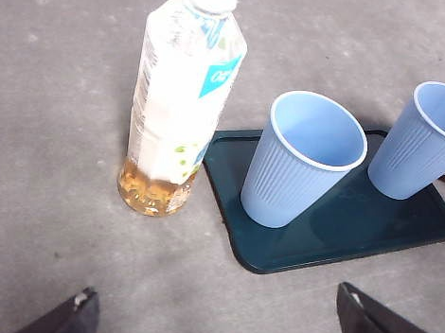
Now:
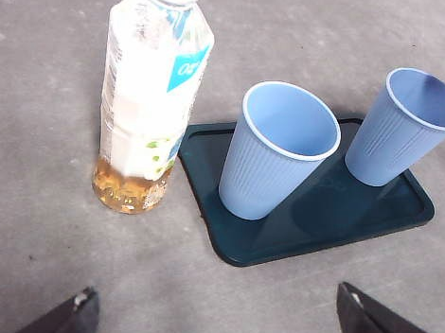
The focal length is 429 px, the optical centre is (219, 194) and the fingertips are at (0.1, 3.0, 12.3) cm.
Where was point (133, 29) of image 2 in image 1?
[169, 36]
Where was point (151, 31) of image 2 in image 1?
[187, 39]
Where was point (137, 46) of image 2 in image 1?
[172, 53]
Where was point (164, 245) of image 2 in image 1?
[185, 249]
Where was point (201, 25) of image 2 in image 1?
[235, 34]
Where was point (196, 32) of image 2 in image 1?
[230, 41]
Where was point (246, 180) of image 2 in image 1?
[269, 188]
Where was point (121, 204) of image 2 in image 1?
[145, 207]
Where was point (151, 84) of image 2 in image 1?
[183, 89]
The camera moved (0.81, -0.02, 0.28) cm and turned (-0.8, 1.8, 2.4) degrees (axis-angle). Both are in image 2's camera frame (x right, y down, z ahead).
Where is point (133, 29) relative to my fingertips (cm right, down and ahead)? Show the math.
Same point in image 1: (169, 36)
Lens distortion: small
Without the rotation = (169, 36) rotated by (0.8, -1.8, -2.4) degrees = (148, 31)
Disparity in x = 148 - 133 = 15 px
Pixels from centre = 148 - 219 = -71 px
Depth = (focal length * move right - pixels from centre * move ahead) / disparity = (429 * 0.81 - (-71) * 0.28) / 15 = (347.49 - (-19.88)) / 15 = 367.37 / 15 = 24.5 cm
Right of the camera = (x - centre x) * depth / focal length = (133 - 219) * 24.5 / 429 = -4.9 cm
Down from the camera = (y - centre y) * depth / focal length = (29 - 194) * 24.5 / 429 = -9.4 cm
From the fingertips = (right, down, depth) - fingertips = (-4.9, -9.4, 24.5) - (0.1, 3.0, 12.3) = (-5.0, -12.4, 12.2) cm
Between the fingers? no
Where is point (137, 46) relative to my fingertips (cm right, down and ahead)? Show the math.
Same point in image 1: (172, 53)
Lens distortion: small
Without the rotation = (172, 53) rotated by (0.8, -1.8, -2.4) degrees = (152, 48)
Disparity in x = 152 - 137 = 15 px
Pixels from centre = 152 - 219 = -67 px
Depth = (focal length * move right - pixels from centre * move ahead) / disparity = (429 * 0.81 - (-67) * 0.28) / 15 = (347.49 - (-18.76)) / 15 = 366.25 / 15 = 24.4 cm
Right of the camera = (x - centre x) * depth / focal length = (137 - 219) * 24.4 / 429 = -4.7 cm
Down from the camera = (y - centre y) * depth / focal length = (46 - 194) * 24.4 / 429 = -8.4 cm
From the fingertips = (right, down, depth) - fingertips = (-4.7, -8.4, 24.4) - (0.1, 3.0, 12.3) = (-4.8, -11.4, 12.1) cm
Between the fingers? no
